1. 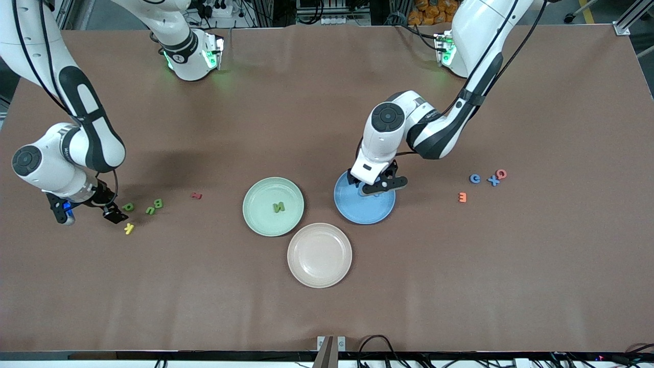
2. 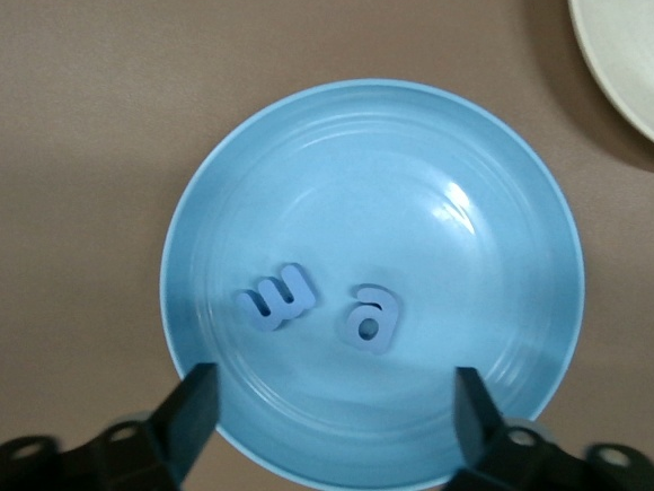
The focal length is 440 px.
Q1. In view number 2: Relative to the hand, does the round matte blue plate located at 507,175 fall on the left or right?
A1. Right for the round matte blue plate located at 507,175.

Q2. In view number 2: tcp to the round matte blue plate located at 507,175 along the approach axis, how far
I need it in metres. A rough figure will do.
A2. 0.05 m more.

